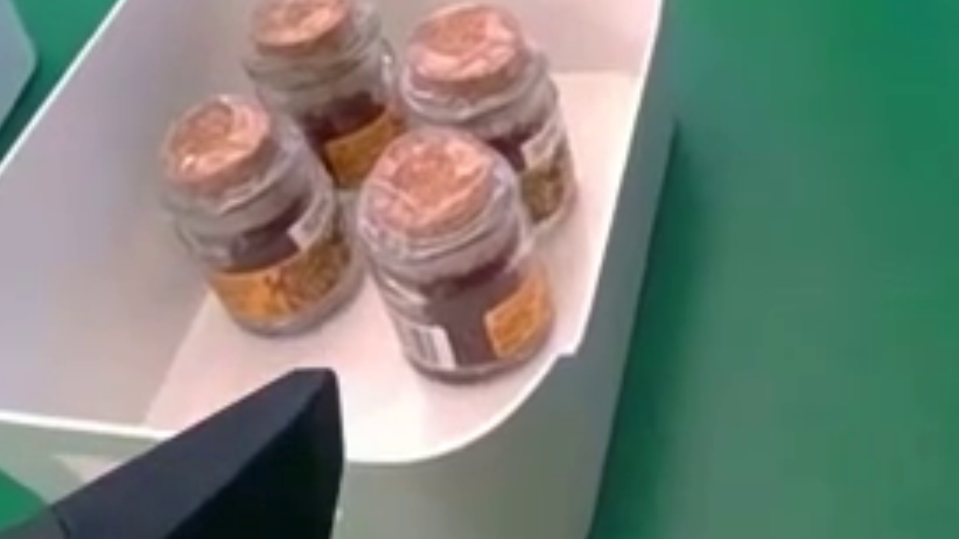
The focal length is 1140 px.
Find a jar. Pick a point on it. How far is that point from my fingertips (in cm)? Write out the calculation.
Where the fingertips would meet: at (660, 431), depth ≈ 11.0 cm
Jar: at (456, 267), depth ≈ 25.9 cm
Forward = object depth - fingertip depth = 25.9 - 11.0 = 14.9 cm
Right of the fingertips ≈ -3.3 cm
Down from the fingertips ≈ -1.1 cm
Distance = √(forward² + right² + down²) = √(14.9² + (-3.3)² + (-1.1)²) = 15.3 cm
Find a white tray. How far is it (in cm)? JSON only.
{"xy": [68, 348], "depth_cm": 27.5}
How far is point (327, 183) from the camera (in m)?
0.294
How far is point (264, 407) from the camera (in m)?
0.095
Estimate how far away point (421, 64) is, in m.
0.286
